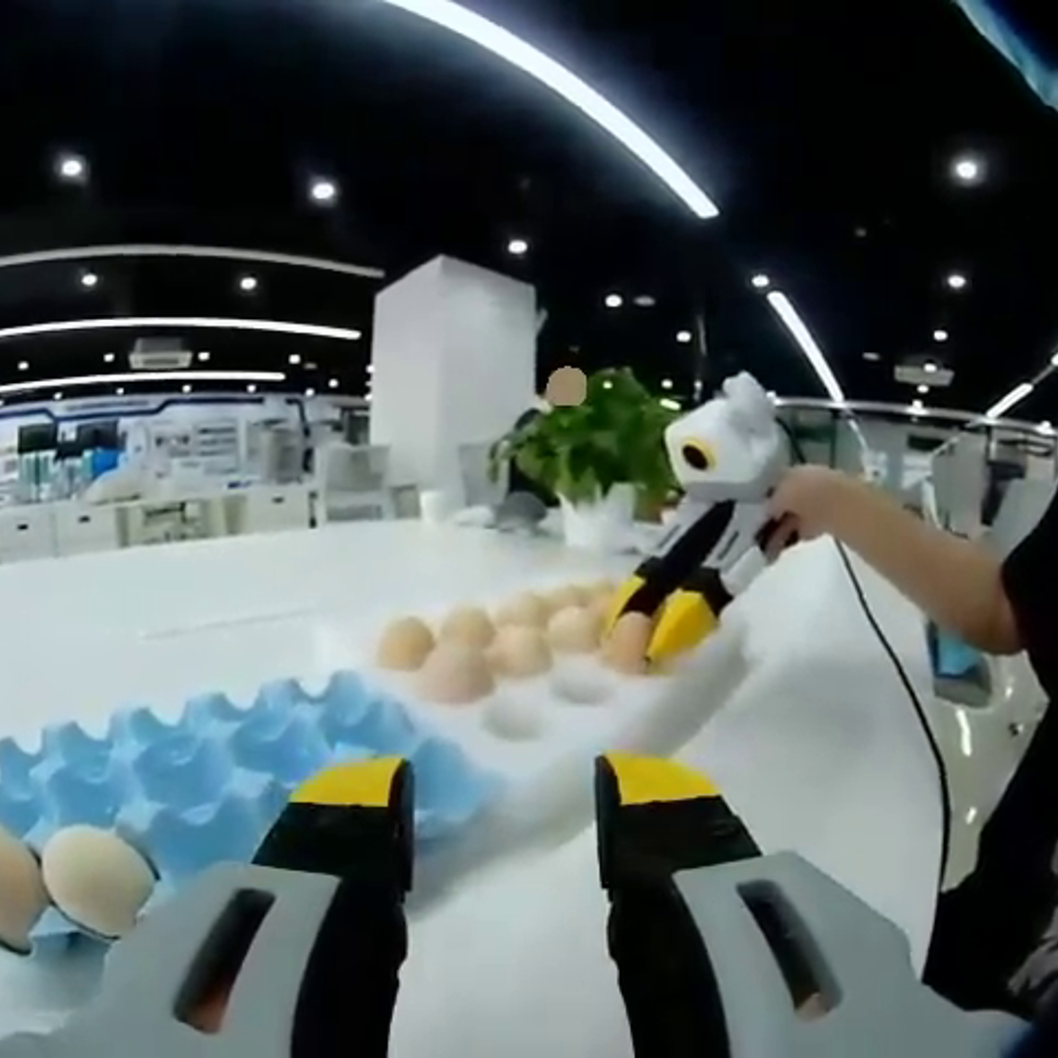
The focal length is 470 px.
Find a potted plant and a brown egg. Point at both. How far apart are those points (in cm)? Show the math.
Potted plant: pixel (596, 452), depth ~ 76.1 cm
Brown egg: pixel (455, 677), depth ~ 25.1 cm
Difference in the image plane ~ 29.4 cm
Depth difference = 76.1 - 25.1 = 51.0 cm
Total distance = sqrt(difference in the image plane**2 + depth difference**2) = sqrt(29.4**2 + 51.0**2) = 58.9 cm
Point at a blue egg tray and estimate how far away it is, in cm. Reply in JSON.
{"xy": [195, 787], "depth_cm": 15.2}
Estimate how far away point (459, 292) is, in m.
3.425
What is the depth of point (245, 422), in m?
5.282
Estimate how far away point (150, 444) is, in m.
4.614
